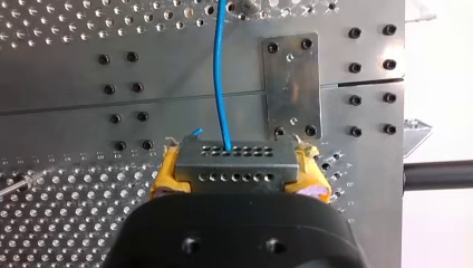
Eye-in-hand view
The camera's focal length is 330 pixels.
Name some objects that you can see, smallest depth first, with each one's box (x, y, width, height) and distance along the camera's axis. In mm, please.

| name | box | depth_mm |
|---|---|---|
| black bolt | [383, 25, 14, 11] | 299 |
| black bolt | [348, 28, 13, 11] | 304 |
| black bolt | [383, 59, 14, 11] | 305 |
| black bolt | [301, 38, 11, 12] | 307 |
| black bolt | [349, 63, 12, 11] | 311 |
| black bolt | [383, 93, 14, 11] | 311 |
| black bolt | [268, 42, 11, 12] | 312 |
| black bolt | [349, 95, 14, 11] | 318 |
| black bolt | [384, 124, 13, 11] | 319 |
| black bolt | [349, 126, 14, 11] | 323 |
| black bolt | [305, 125, 12, 11] | 326 |
| black bolt | [127, 51, 11, 12] | 337 |
| black bolt | [98, 55, 12, 10] | 343 |
| black bolt | [132, 83, 12, 10] | 344 |
| black bolt | [104, 85, 12, 10] | 349 |
| black bolt | [137, 112, 11, 10] | 351 |
| black bolt | [109, 114, 13, 10] | 357 |
| black bolt | [142, 141, 12, 10] | 359 |
| black bolt | [115, 141, 11, 11] | 363 |

